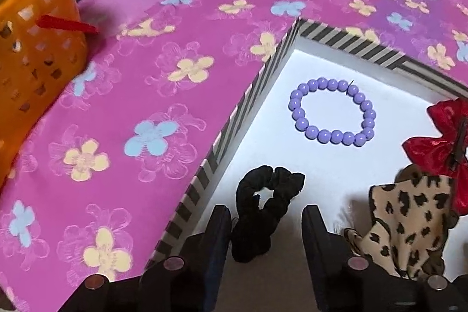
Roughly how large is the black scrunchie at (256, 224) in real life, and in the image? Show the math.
True span ≈ 6.2 cm
Edges: (232, 256), (280, 167)
Span in pixels = √((280 − 232)² + (256 − 167)²) = 101 px
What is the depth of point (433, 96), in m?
0.211
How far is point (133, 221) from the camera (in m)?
0.156
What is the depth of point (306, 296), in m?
0.137
